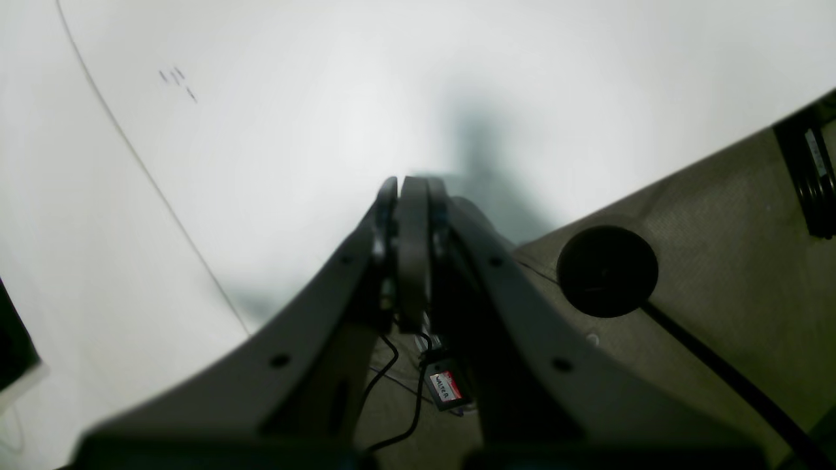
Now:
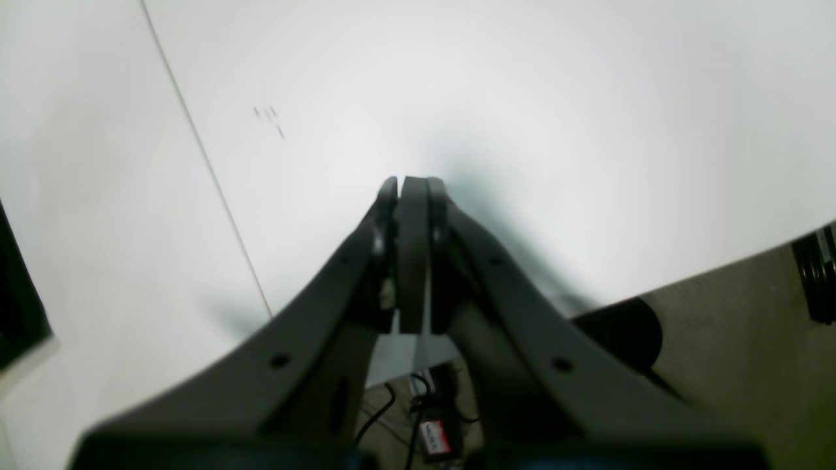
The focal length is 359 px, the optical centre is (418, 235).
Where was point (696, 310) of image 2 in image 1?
[691, 238]
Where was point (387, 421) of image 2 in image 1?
[395, 375]
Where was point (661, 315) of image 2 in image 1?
[656, 247]
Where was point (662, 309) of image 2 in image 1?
[657, 241]
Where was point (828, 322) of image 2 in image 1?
[828, 237]
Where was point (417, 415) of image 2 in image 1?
[422, 369]
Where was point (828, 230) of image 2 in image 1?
[821, 142]
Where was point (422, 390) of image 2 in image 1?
[427, 347]
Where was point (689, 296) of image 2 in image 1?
[684, 225]
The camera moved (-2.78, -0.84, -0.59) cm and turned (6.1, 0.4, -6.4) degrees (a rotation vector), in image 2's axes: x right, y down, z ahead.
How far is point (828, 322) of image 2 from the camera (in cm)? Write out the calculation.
In image 1: (828, 237)
Lens distortion: too large to triangulate
Depth ≈ 74.4 cm
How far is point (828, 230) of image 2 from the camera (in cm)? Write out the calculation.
In image 1: (821, 142)
Lens distortion: too large to triangulate
Depth ≈ 72.7 cm
